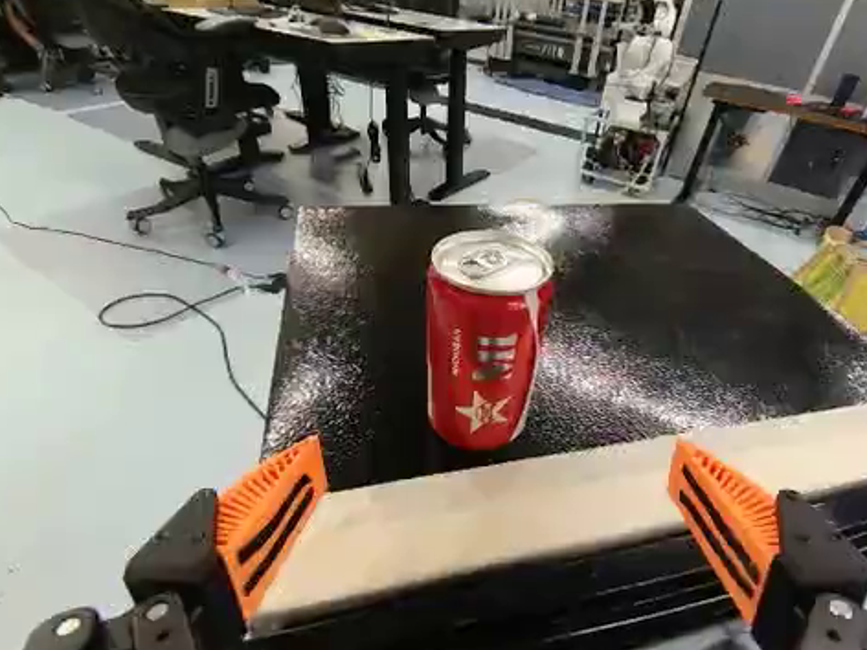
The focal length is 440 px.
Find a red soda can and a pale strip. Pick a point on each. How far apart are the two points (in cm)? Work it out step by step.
Red soda can: pixel (487, 349), depth ≈ 20.1 cm
Pale strip: pixel (506, 515), depth ≈ 21.4 cm
Difference in the image plane ≈ 8.1 cm
Depth difference = 21.4 − 20.1 = 1.3 cm
Total distance = √(difference in the image plane² + depth difference²) = √(8.1² + 1.3²) = 8.2 cm
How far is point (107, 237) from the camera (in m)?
1.822
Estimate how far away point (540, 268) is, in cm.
19.6
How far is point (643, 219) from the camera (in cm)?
51.1
